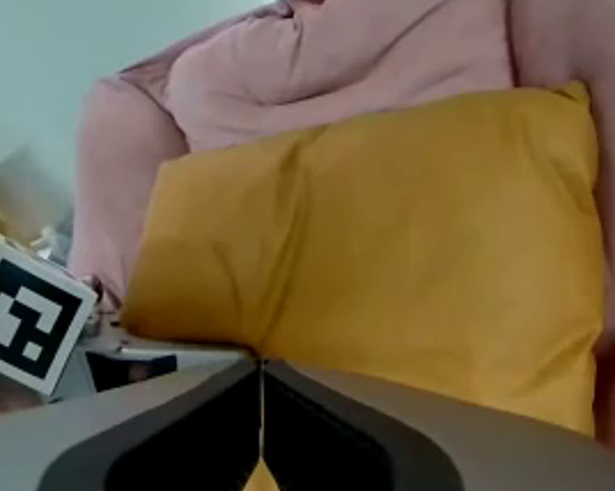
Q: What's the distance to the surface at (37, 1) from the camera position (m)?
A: Approximately 0.551 m
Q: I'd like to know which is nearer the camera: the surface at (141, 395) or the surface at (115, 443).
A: The surface at (115, 443)
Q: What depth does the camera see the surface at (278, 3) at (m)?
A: Approximately 0.308 m
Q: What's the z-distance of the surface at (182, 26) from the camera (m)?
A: Approximately 0.638 m
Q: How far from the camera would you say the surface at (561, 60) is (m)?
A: Approximately 0.211 m
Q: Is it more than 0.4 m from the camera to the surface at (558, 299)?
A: No
